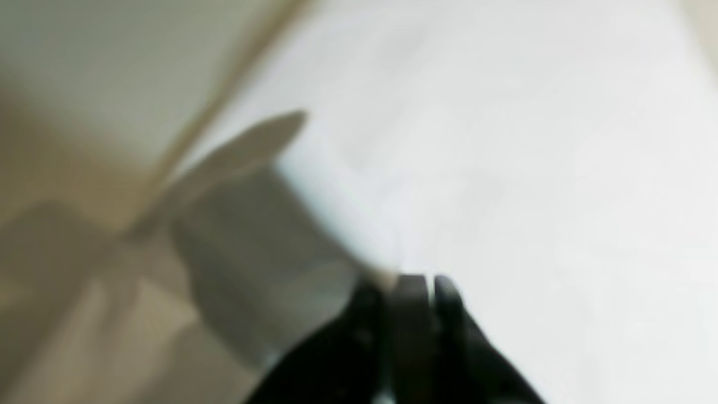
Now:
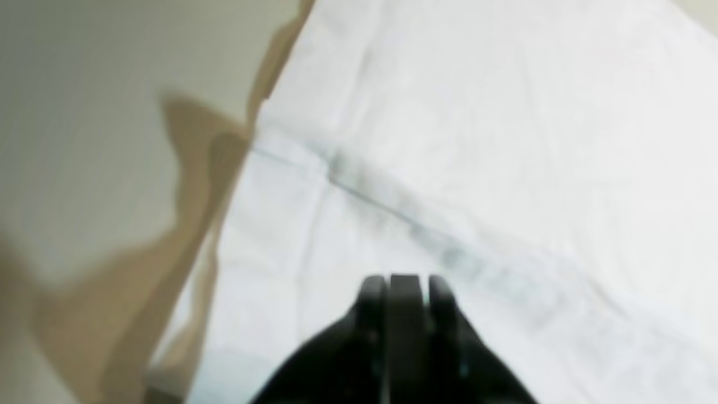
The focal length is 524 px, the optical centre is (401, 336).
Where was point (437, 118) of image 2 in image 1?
[438, 150]
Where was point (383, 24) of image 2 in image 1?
[394, 22]
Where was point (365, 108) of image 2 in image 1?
[354, 121]
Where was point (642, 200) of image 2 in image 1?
[639, 284]
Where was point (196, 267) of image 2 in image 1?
[77, 304]
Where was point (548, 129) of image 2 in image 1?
[556, 187]
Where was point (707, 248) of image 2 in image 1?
[695, 348]
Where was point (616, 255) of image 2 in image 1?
[606, 346]
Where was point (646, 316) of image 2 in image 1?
out of view
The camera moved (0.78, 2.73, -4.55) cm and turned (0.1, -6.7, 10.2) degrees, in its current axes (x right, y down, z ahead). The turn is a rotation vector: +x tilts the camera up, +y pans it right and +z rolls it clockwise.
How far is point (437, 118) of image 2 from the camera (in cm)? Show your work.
Same point in image 1: (438, 150)
Lens distortion: small
Without the rotation = (438, 150) rotated by (-0.1, 6.7, -10.2) degrees = (466, 140)
Disparity in x = 466 - 437 = 29 px
Pixels from centre = 466 - 401 = 65 px
Depth = (focal length * move right - pixels from centre * move ahead) / disparity = (524 * 0.78 - 65 * (-4.55)) / 29 = (408.72 - (-295.75)) / 29 = 704.47 / 29 = 24.3 cm
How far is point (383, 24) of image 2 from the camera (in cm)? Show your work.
Same point in image 1: (394, 22)
Lens distortion: small
Without the rotation = (394, 22) rotated by (-0.1, 6.7, -10.2) degrees = (400, 24)
Disparity in x = 400 - 383 = 17 px
Pixels from centre = 400 - 401 = -1 px
Depth = (focal length * move right - pixels from centre * move ahead) / disparity = (524 * 0.78 - (-1) * (-4.55)) / 17 = (408.72 - 4.55) / 17 = 404.17 / 17 = 23.8 cm
